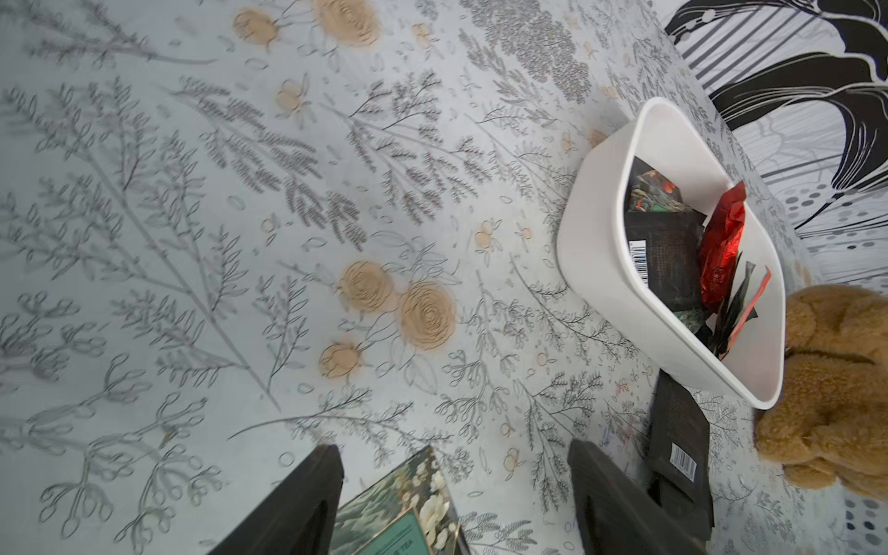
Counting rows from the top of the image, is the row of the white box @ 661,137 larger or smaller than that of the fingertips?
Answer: The row number is smaller for the white box @ 661,137.
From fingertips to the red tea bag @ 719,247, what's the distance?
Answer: The gap from the gripper tips to the red tea bag @ 719,247 is around 11.1 in.
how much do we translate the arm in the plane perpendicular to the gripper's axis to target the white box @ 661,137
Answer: The sideways and vertical offset from the gripper's axis to the white box is 7.2 in right and 2.7 in up.
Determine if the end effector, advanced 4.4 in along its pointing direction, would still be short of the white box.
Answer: Yes
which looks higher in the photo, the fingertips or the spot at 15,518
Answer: The fingertips are higher in the photo.
